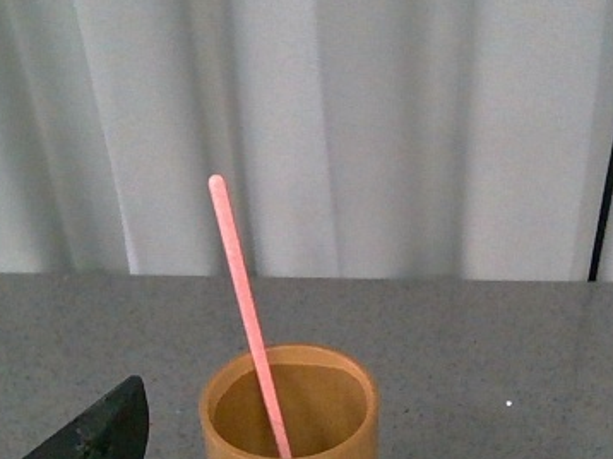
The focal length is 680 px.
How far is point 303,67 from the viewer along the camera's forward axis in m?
0.534

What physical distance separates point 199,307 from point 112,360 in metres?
0.090

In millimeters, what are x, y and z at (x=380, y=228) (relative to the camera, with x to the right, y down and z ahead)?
(68, -1, 618)

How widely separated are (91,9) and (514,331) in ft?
1.365

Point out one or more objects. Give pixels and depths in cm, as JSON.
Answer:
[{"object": "chopstick", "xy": [247, 314], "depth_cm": 33.3}]

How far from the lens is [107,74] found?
0.555 meters

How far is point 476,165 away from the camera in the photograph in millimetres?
576

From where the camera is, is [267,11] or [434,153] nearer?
[267,11]

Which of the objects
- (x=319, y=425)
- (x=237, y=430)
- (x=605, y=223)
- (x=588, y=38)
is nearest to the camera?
(x=237, y=430)

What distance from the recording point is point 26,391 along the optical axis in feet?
1.711

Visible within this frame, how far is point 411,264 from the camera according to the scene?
648 mm

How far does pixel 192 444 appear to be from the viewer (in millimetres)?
462

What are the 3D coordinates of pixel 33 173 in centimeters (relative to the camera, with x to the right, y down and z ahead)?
(-25.4, -5.2, 65.7)

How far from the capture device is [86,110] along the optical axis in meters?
0.598

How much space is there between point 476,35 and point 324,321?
0.861 ft

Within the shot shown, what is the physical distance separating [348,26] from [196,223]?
0.227 metres

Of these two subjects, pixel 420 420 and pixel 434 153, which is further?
pixel 434 153

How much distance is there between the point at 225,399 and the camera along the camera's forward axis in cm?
32.5
